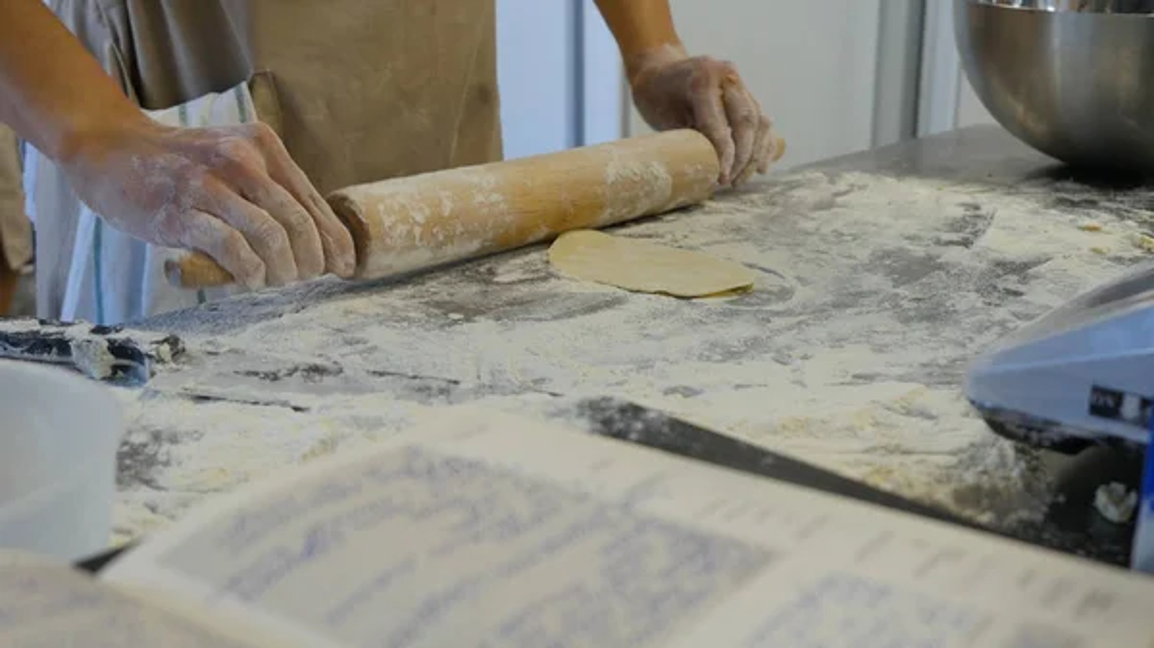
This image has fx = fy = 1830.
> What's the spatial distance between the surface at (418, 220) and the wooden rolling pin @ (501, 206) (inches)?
2.5 inches
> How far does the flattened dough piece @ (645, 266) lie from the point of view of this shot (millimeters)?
1057 millimeters
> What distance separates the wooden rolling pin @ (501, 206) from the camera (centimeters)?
107.4 centimeters
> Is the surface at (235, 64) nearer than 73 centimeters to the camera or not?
No
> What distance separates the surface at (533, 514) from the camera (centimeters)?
68.3 centimeters
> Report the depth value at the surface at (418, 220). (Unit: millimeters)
1030 millimeters
